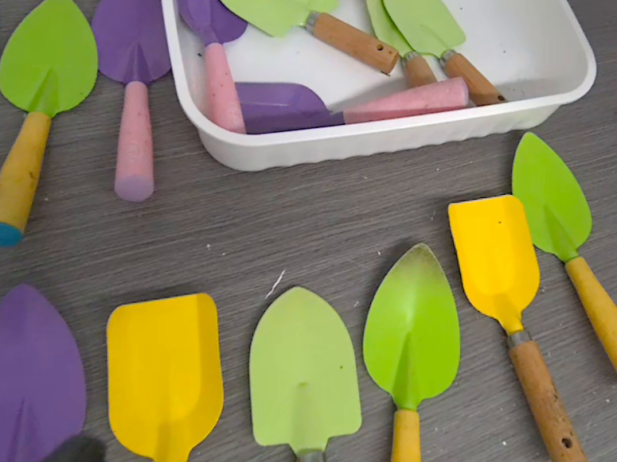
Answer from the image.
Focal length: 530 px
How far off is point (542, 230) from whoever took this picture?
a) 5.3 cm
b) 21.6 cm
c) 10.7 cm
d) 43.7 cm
d
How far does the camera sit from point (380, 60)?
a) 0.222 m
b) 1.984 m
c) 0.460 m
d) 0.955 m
c
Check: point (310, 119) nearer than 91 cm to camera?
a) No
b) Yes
b
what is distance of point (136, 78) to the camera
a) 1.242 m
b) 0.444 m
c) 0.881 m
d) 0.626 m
b
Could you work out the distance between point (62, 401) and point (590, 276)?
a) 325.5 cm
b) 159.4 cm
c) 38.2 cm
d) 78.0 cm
c
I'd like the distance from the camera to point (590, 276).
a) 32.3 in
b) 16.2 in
b
